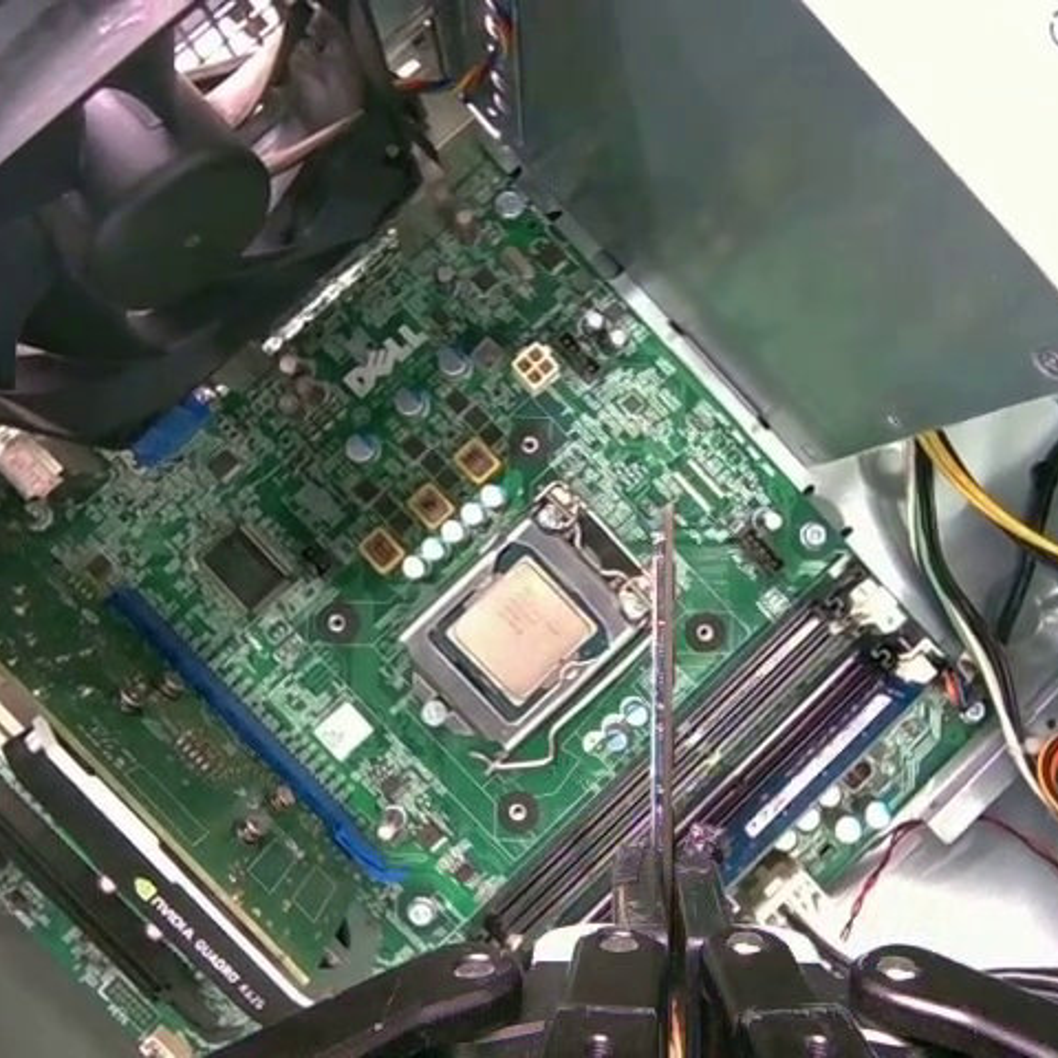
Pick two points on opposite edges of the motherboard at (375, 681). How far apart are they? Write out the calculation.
Real size ≈ 24.6 cm
Edge pixels: (18, 902), (757, 446)
Size in pixels = sqrt((757 - 18)^2 + (902 - 446)^2) = 868 px
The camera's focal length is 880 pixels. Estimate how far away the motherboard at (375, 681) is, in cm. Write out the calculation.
Distance from the camera = focal length * real size / size in pixels = 880 * 24.6 / 868 = 24.9 cm
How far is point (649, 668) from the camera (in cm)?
25.7
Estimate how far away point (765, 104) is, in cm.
14.4
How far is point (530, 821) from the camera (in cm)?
25.4
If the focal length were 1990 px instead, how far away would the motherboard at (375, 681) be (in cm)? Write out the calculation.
Distance from the camera = focal length * real size / size in pixels = 1990 * 24.6 / 868 = 56.4 cm
